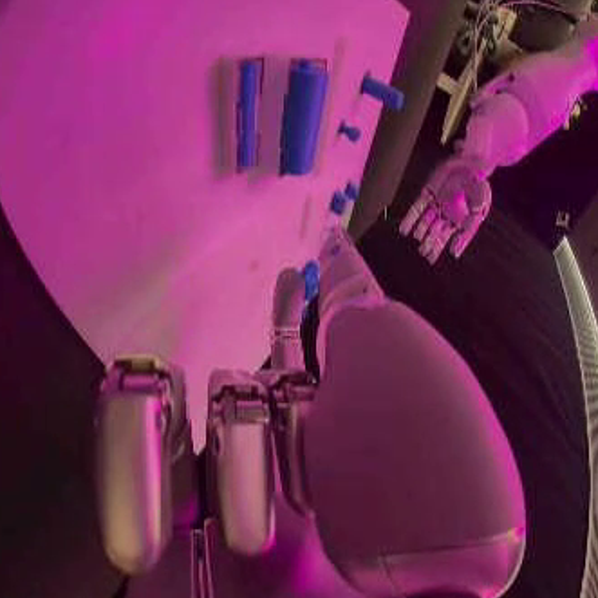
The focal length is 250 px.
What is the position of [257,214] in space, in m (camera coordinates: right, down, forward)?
(-0.036, -0.059, 0.206)

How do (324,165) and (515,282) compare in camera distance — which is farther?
(515,282)

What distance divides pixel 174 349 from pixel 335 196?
9.36 inches

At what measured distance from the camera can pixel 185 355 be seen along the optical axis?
0.197 meters

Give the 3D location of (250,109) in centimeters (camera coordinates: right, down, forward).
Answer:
(-3.0, -9.0, 13.0)

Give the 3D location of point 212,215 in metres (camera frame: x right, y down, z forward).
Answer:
(-0.060, -0.047, 0.162)

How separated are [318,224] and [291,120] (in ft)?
0.591

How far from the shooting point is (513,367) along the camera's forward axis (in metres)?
0.993

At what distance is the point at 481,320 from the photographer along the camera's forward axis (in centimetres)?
113.4

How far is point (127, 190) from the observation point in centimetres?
10.0

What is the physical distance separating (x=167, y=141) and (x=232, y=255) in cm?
10.1

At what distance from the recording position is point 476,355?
1.021 m

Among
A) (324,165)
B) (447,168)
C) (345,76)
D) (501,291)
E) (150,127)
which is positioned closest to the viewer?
(150,127)

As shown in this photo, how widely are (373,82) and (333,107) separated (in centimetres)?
5.6

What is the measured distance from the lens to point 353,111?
239 mm

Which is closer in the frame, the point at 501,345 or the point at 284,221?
the point at 284,221

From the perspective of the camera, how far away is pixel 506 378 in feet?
3.141

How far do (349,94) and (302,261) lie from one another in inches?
7.13

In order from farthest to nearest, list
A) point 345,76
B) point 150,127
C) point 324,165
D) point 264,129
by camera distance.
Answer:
point 324,165
point 345,76
point 264,129
point 150,127

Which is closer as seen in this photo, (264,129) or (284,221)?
(264,129)

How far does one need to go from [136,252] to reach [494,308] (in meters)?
1.678

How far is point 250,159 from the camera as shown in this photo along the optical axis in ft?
0.489

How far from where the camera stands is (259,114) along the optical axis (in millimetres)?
140
